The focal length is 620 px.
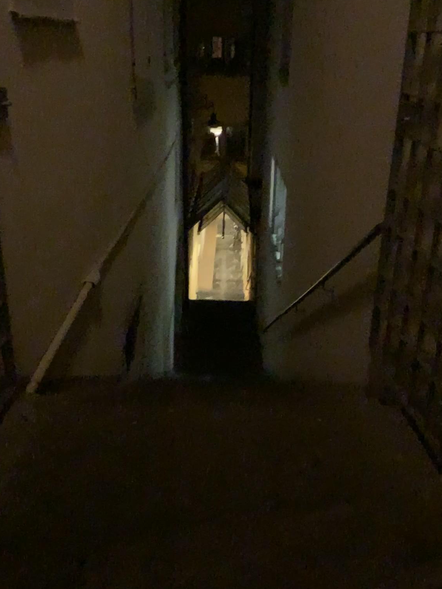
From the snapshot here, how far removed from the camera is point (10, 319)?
2590 millimetres

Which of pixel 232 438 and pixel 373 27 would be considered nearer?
pixel 232 438

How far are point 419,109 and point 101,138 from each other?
2239mm

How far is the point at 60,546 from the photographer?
69.7 inches

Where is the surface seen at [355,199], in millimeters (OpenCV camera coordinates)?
(887, -627, 4052)

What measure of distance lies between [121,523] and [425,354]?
1.25 m

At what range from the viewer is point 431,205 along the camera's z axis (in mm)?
2275

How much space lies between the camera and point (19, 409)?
2.36 metres

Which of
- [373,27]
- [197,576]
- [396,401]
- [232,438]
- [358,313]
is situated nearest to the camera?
[197,576]

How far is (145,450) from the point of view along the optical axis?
217cm

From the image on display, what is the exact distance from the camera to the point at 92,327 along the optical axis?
13.4 ft

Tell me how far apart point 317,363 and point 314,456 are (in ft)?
7.43

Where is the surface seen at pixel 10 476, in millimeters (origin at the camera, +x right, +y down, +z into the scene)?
(-672, 583, 2027)

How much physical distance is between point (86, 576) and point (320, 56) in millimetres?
3939

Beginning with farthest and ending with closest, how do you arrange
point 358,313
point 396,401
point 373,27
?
1. point 358,313
2. point 373,27
3. point 396,401

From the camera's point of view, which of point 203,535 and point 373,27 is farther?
point 373,27

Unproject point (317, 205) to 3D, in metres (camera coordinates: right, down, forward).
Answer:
(0.70, -0.65, 4.49)

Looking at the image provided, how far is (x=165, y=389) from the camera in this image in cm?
251

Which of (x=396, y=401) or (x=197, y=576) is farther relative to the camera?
(x=396, y=401)

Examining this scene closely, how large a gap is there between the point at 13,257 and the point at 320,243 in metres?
2.48

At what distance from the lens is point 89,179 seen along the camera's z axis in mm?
3813

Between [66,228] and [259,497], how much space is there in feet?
6.38

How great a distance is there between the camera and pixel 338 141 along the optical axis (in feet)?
13.8
